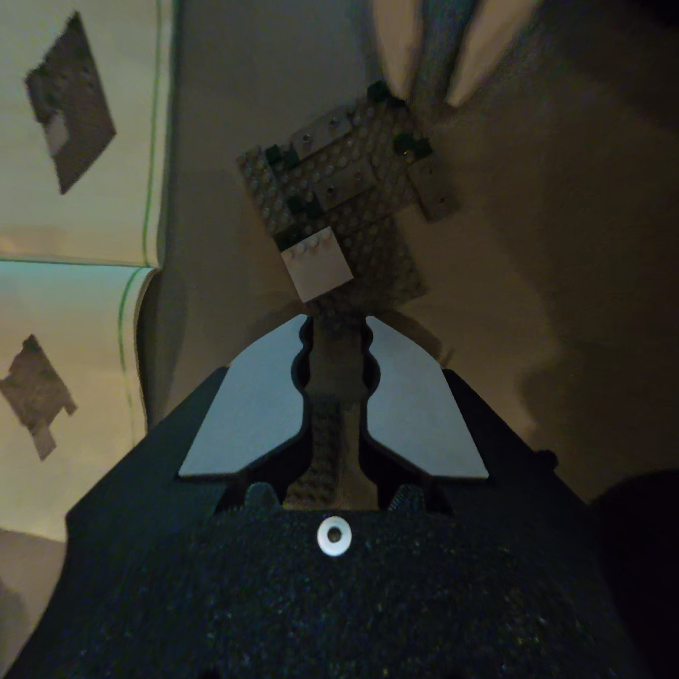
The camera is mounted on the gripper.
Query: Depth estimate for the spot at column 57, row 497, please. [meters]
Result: 0.194
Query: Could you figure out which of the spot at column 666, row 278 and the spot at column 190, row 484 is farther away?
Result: spot at column 666, row 278
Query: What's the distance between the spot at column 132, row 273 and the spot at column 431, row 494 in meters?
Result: 0.194
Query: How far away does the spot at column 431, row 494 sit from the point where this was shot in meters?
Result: 0.063
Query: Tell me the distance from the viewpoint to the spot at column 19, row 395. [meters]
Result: 0.186
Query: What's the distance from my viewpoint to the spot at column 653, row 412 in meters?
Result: 0.145
